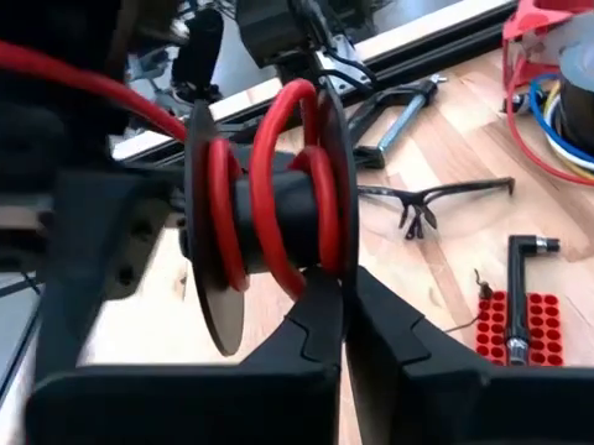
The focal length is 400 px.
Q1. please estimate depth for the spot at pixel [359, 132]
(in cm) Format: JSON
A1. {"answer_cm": 45.8}

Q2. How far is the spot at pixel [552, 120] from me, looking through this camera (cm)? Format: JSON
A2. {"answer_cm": 34.9}

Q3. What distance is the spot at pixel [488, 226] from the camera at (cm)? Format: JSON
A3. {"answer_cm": 31.8}

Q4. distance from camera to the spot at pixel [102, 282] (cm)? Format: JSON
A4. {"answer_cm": 10.1}

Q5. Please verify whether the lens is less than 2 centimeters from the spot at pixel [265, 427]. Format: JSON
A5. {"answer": false}

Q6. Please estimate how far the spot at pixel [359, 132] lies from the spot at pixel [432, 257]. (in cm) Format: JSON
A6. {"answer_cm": 19.6}

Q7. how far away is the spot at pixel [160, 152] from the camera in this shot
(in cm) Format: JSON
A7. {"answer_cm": 58.9}

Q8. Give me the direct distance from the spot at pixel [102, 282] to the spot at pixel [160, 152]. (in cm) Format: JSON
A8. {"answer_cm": 52.4}

